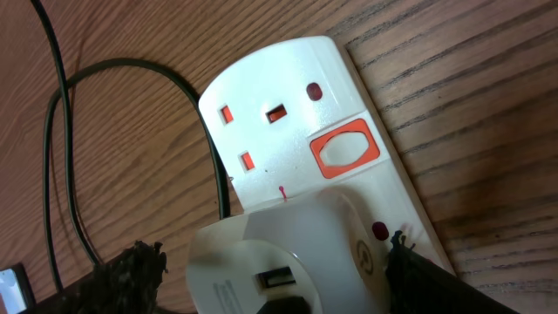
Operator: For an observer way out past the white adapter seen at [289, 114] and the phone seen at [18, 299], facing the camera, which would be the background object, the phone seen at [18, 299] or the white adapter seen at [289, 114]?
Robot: The white adapter
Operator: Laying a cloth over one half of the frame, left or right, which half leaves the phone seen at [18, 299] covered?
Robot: Left
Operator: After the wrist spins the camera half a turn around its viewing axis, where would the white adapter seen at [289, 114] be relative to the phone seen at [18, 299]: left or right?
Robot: Left
